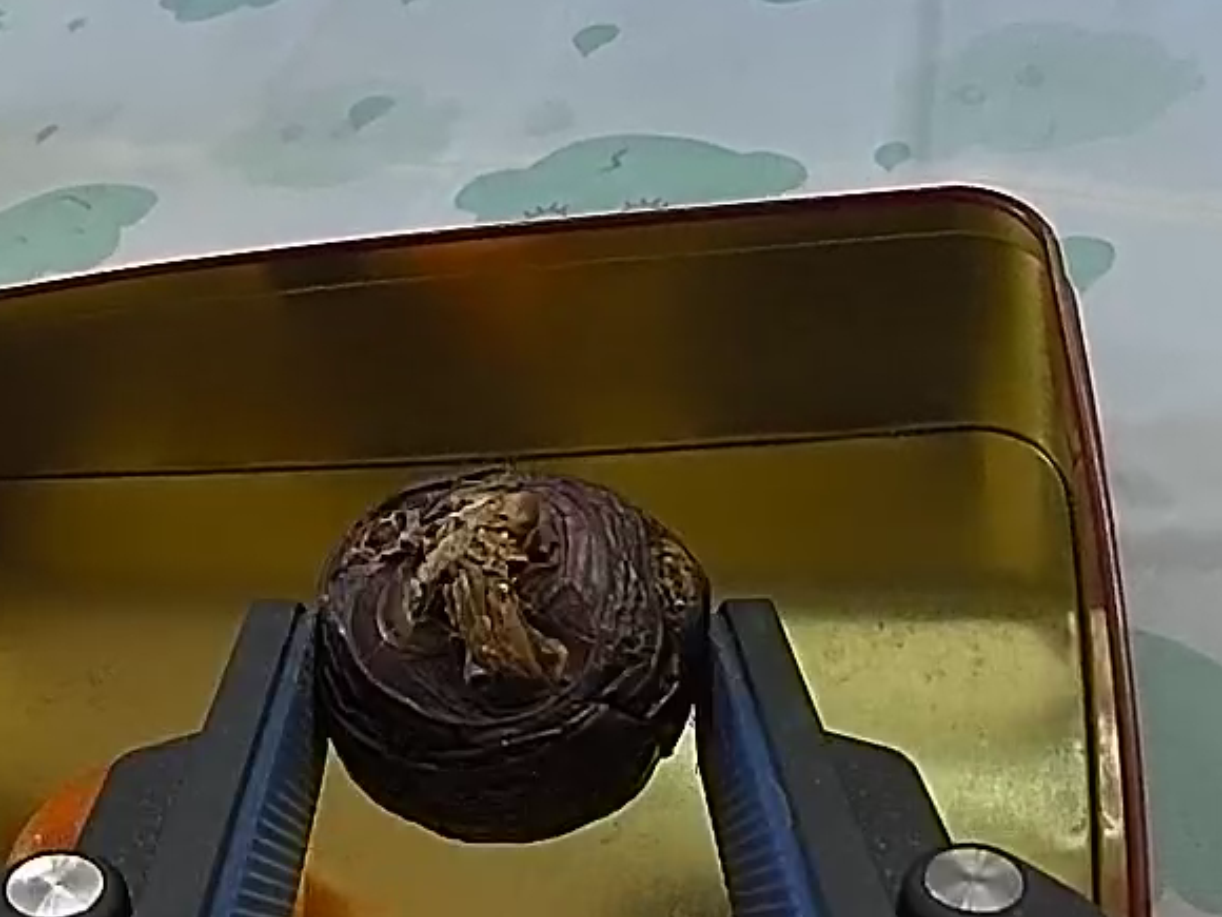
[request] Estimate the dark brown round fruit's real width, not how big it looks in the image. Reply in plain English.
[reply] The width of the dark brown round fruit is 3.2 cm.
